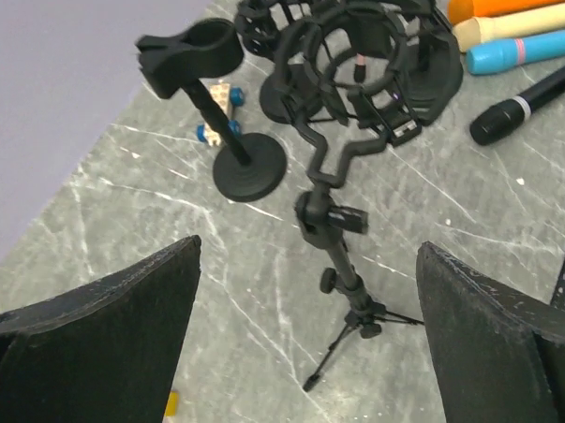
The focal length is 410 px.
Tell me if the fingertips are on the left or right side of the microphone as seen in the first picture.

left

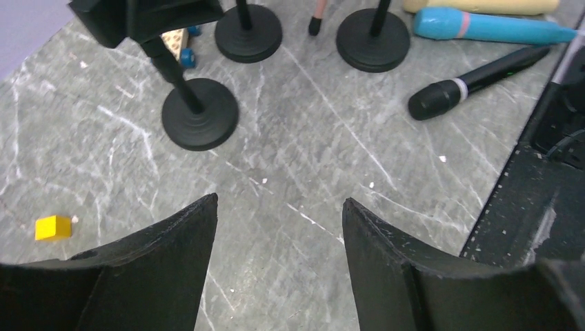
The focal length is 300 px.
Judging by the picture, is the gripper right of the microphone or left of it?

left

